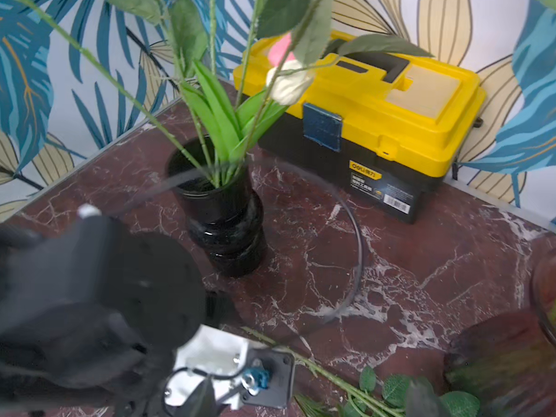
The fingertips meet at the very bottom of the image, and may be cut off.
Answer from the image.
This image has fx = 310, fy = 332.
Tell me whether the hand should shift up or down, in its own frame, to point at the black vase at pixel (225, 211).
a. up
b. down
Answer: b
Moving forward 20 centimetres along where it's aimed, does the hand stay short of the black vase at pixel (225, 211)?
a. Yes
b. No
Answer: a
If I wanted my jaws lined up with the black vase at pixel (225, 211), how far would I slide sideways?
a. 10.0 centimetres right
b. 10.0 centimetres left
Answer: b
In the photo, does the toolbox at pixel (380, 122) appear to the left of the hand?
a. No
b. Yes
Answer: a
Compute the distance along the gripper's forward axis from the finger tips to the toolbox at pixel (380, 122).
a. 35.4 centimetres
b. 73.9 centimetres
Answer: a
